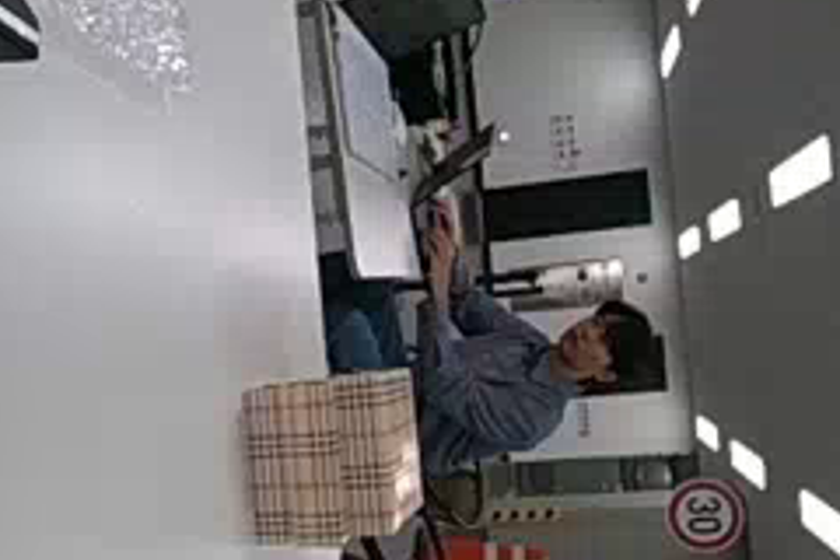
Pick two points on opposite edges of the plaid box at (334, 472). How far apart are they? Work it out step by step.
True size ≈ 10.0 cm
Opposite edges: (324, 381), (343, 541)
Apparent size = sqrt((343 - 324)^2 + (541 - 381)^2) = 161 px
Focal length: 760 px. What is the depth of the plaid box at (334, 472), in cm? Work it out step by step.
Depth = focal length * true size / apparent size = 760 * 10.0 / 161 = 47.2 cm
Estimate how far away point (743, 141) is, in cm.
642.1
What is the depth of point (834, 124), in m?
4.444
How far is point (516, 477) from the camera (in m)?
10.655
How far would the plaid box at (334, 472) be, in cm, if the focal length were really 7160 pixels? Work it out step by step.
Depth = focal length * true size / apparent size = 7160 * 10.0 / 161 = 444.7 cm
